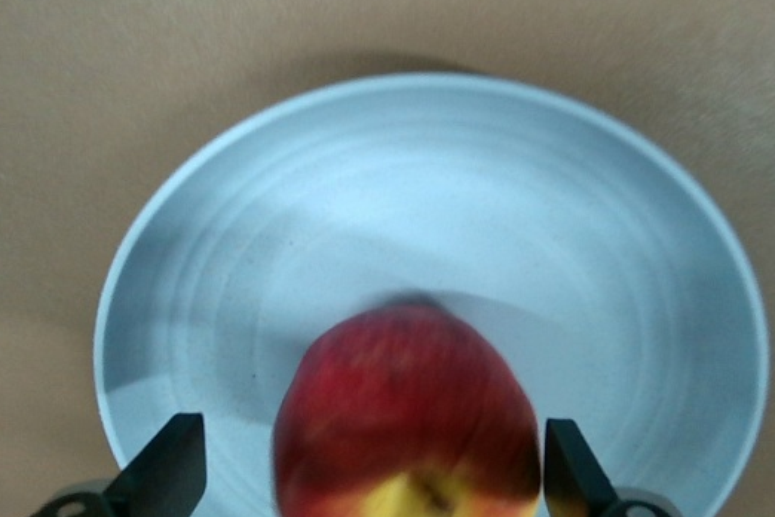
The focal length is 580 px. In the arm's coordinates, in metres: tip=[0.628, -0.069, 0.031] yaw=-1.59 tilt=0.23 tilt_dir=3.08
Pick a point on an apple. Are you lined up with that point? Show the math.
Apple: at (404, 449)
Where the gripper would land: (375, 451)
Error right in the image ≈ 0.010 m
Error up in the image ≈ 0.022 m
Image right, in the arm's axes = (cos(yaw), sin(yaw)) = (cos(-1.59), sin(-1.59)) = (-0.019, -1.000)
Image up, in the arm's axes = (-sin(yaw), cos(yaw)) = (1.000, -0.019)
Move = error right * image right + error up * image up = 0.010 * (-0.019, -1.000) + 0.022 * (1.000, -0.019) = (0.022, -0.010) m
New position = tip + move = (0.628, -0.069) + (0.022, -0.010) = (0.650, -0.079) m
Length of the move = sqrt(0.022^2 + (-0.010)^2) = 0.024 m
Lined up (within 0.02 m)? 0.024 >= 0.02, so no
